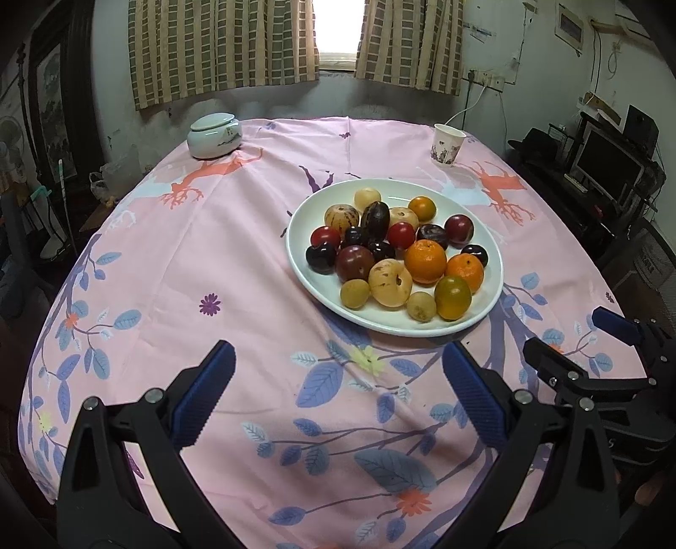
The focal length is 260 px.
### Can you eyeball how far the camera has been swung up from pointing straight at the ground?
41 deg

